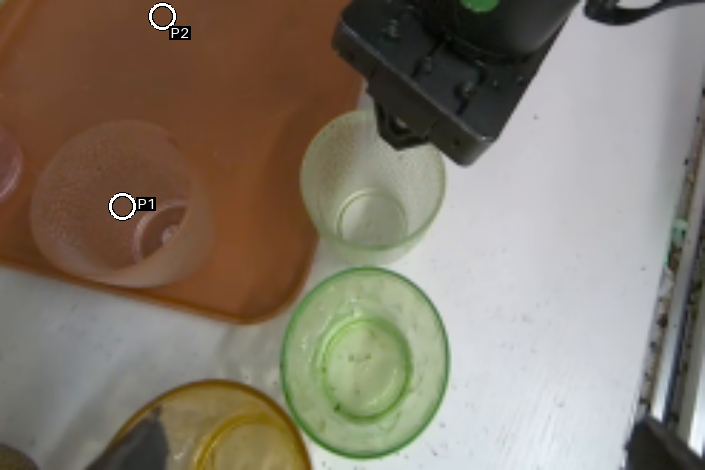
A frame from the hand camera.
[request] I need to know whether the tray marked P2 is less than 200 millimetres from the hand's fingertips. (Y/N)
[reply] N.
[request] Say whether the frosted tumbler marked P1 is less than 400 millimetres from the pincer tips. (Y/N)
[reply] Y.
